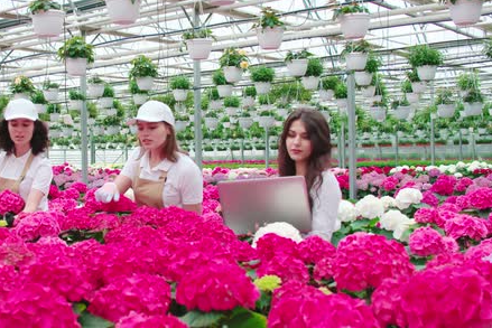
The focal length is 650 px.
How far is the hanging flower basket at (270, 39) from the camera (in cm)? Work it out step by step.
Endpoints: (256, 36), (283, 36)
Real span ≈ 30.8 cm
Apparent span = 283 - 256 = 27 px
Depth = focal length * real span / apparent span = 650 * 30.8 / 27 = 741.5 cm
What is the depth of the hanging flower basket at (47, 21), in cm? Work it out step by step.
Endpoints: (31, 22), (64, 22)
Real span ≈ 31.6 cm
Apparent span = 64 - 31 = 33 px
Depth = focal length * real span / apparent span = 650 * 31.6 / 33 = 622.4 cm
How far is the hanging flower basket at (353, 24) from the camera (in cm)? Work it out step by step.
Endpoints: (339, 24), (369, 24)
Real span ≈ 30.5 cm
Apparent span = 369 - 339 = 30 px
Depth = focal length * real span / apparent span = 650 * 30.5 / 30 = 660.8 cm
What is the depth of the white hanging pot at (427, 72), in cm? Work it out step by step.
Endpoints: (416, 69), (436, 69)
Real span ≈ 32.3 cm
Apparent span = 436 - 416 = 20 px
Depth = focal length * real span / apparent span = 650 * 32.3 / 20 = 1049.7 cm
